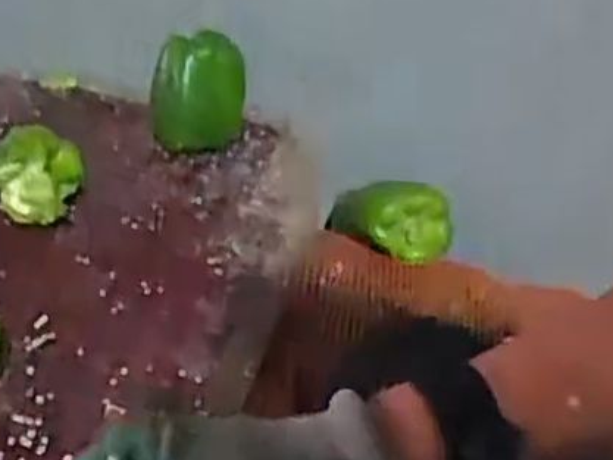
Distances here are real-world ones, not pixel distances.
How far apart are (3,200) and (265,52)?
0.821 feet

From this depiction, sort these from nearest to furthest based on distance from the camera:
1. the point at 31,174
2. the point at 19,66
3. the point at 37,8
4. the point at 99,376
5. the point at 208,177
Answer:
the point at 99,376 < the point at 31,174 < the point at 208,177 < the point at 37,8 < the point at 19,66

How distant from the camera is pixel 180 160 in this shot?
0.786 m

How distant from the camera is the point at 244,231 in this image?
759mm

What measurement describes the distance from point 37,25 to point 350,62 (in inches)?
11.46

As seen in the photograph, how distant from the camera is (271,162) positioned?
33.48 inches

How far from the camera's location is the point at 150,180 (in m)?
0.766

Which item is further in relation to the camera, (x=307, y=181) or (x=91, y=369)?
(x=307, y=181)

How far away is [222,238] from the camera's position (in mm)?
742

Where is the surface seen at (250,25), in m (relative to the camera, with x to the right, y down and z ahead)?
(-0.044, -0.159, 0.788)

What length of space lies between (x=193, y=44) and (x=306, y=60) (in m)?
0.097

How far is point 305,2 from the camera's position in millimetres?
720

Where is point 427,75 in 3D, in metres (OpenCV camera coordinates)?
(0.097, -0.125, 0.827)

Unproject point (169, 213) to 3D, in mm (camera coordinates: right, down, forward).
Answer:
(-103, -12, 751)

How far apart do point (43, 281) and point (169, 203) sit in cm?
11.2

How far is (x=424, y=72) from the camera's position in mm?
822

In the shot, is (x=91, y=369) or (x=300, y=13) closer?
(x=91, y=369)

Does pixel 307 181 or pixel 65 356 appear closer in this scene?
pixel 65 356

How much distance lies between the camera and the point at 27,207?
708 mm

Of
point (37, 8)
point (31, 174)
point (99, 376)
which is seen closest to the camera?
point (99, 376)

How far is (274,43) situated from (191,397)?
0.322m

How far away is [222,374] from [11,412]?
0.559 feet

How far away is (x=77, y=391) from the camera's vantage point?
0.587 m
